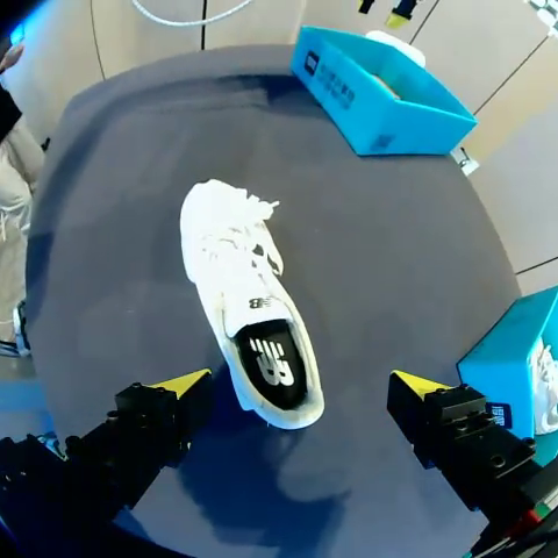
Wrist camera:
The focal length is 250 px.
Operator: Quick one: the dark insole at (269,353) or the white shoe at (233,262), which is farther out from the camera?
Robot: The dark insole is deeper.
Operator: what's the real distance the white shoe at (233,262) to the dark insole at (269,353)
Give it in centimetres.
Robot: The distance is about 10.2 centimetres.
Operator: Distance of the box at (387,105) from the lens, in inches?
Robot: Roughly 11.2 inches from the viewpoint.
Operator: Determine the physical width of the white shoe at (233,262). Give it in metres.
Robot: I'd estimate 0.071 metres.
